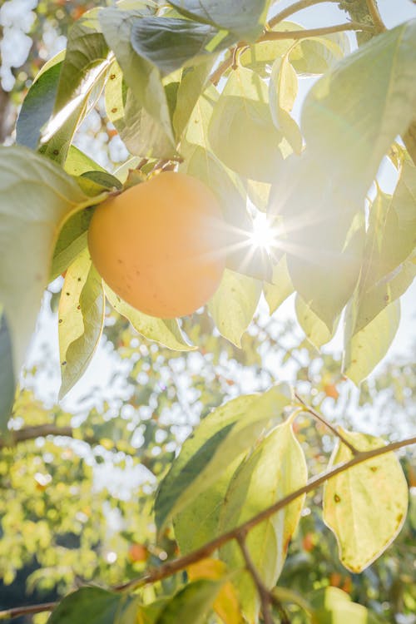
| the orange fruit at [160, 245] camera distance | 44.6 cm |
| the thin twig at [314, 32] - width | 0.4 cm |
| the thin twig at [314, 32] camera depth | 50.4 cm |
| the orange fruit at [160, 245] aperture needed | 6.8 cm |
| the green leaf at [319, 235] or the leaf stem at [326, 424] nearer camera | the green leaf |
